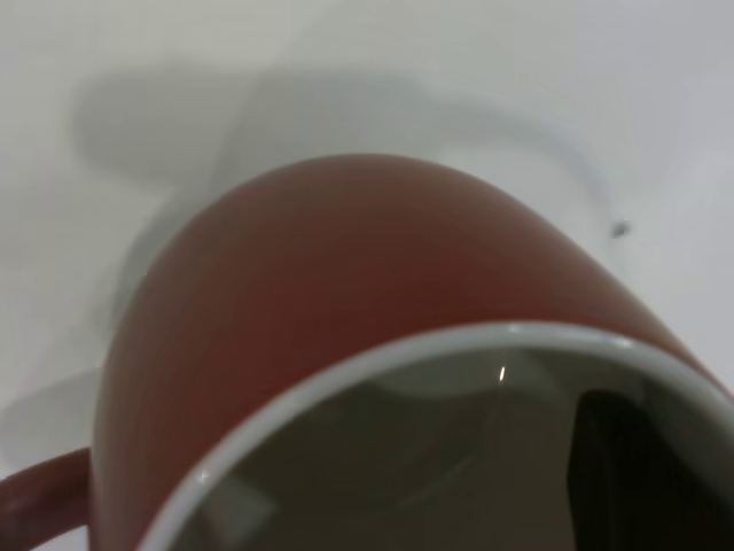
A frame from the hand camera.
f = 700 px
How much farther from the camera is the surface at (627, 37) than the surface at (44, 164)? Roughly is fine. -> That's about 3 cm.
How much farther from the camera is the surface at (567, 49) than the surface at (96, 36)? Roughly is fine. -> That's about 3 cm.
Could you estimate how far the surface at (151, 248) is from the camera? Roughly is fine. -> I'd estimate 20 cm.
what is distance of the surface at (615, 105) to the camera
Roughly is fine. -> Depth: 23 cm.
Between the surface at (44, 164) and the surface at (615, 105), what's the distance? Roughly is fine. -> Just about 17 cm.
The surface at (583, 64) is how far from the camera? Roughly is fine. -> 22 cm from the camera.
